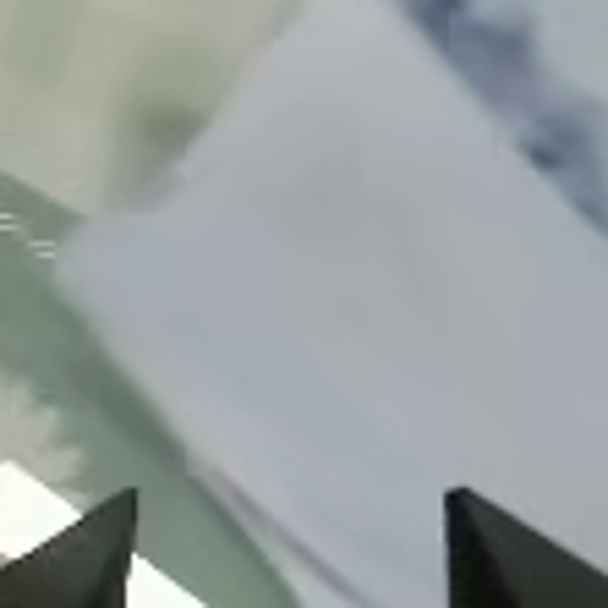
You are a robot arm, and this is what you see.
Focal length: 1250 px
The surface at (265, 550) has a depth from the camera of 44.1 cm.
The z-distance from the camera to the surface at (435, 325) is 38.7 cm.
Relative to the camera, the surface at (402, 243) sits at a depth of 39.2 cm.
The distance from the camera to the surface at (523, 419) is 37.3 cm.
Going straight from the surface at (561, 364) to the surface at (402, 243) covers 6.3 cm.
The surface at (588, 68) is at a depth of 35.6 cm.
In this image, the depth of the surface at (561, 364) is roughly 36.4 cm.
